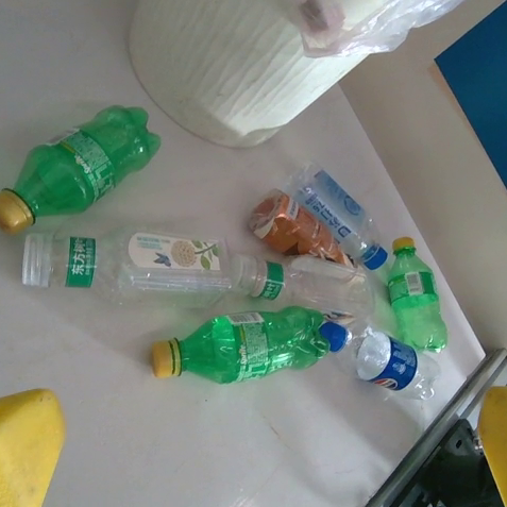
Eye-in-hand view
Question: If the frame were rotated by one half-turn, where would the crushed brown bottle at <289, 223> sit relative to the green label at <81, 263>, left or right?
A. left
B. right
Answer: A. left

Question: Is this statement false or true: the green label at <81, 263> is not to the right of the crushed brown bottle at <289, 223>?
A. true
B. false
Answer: A. true

